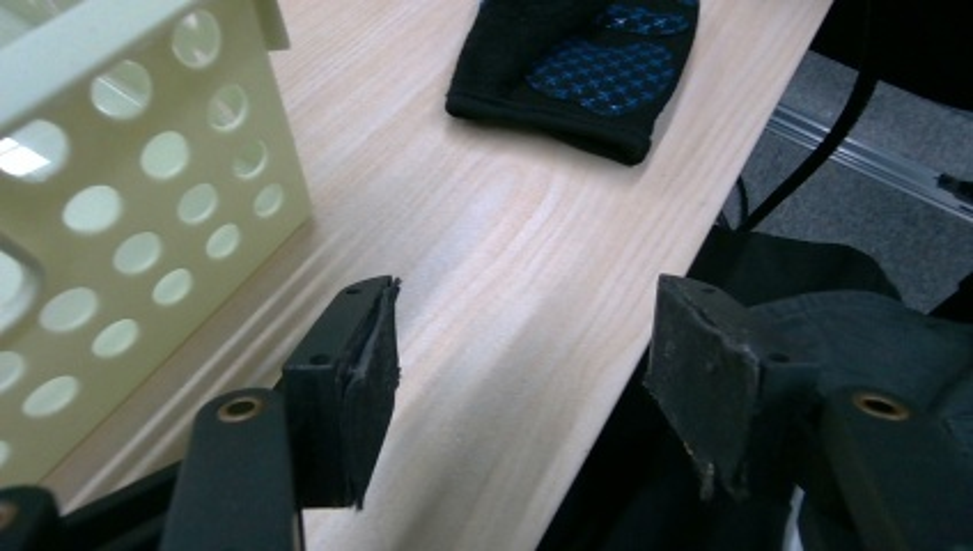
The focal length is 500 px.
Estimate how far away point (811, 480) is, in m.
0.062
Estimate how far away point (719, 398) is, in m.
0.076
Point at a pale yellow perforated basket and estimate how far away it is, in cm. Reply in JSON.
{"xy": [152, 191], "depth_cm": 9.2}
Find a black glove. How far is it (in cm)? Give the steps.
Position in the image: (570, 67)
Opposite edges: (473, 29), (674, 86)
Size in pixels = √((674 - 473)² + (86 - 29)²) = 209 px
Physical size ≈ 7.4 cm
Distance from the camera = focal length × physical size / size in pixels = 500 × 7.4 / 209 = 17.7 cm
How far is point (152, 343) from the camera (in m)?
0.116
